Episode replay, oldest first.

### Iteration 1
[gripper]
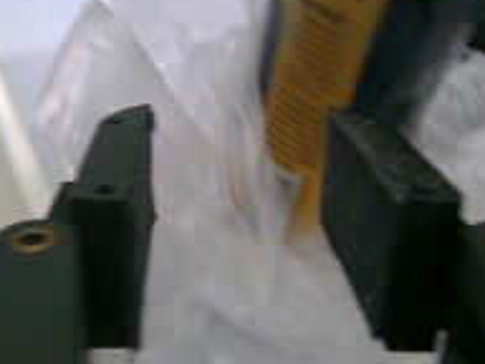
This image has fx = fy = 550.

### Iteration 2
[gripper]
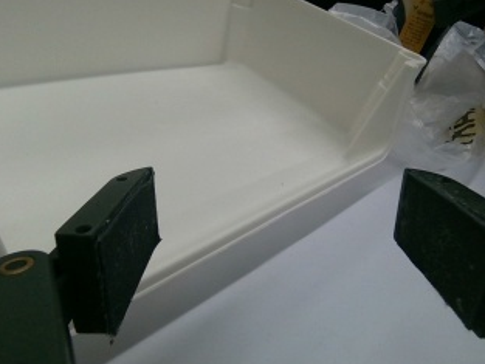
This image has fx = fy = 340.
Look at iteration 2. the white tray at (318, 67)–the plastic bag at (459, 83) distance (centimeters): 13.0
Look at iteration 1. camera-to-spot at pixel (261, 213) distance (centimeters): 18.0
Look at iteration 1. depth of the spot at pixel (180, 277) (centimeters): 17.7
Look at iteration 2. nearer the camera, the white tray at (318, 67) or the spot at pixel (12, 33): spot at pixel (12, 33)
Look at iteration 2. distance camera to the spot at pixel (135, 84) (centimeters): 27.2
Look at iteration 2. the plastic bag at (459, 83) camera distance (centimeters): 29.7
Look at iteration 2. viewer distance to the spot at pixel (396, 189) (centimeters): 24.7
